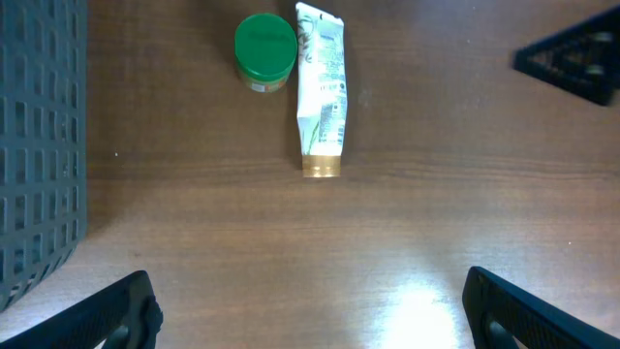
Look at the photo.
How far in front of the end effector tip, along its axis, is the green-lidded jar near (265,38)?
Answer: 287 mm
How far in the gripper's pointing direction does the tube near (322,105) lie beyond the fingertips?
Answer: 313 mm
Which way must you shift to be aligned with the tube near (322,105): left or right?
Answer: right
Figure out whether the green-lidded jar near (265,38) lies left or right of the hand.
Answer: left
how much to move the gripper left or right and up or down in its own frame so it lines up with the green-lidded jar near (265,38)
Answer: left: 47 mm, up: 56 mm
